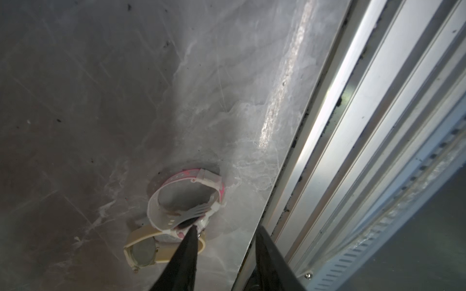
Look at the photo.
Input: If a person looks straight into the lens, is the aluminium rail at pixel (328, 151) on their right side relative to the round dial at pixel (142, 253)?
Output: no
Input: If the photo is flipped horizontally, on which side of the round dial at pixel (142, 253) would the aluminium rail at pixel (328, 151) appear: left or right?
Output: left
